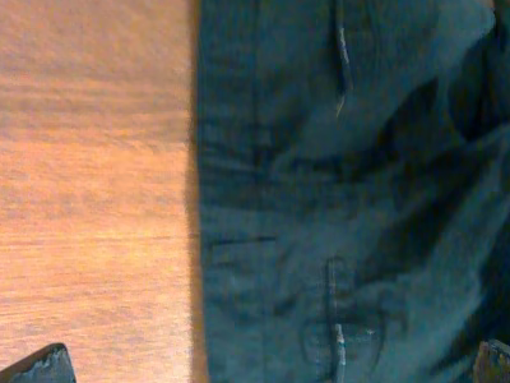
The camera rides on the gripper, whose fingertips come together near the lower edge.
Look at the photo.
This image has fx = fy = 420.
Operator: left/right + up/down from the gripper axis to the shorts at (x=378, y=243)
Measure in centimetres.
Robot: 8.2 right, 9.4 down
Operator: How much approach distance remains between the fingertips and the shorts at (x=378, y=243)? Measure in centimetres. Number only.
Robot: 22.2
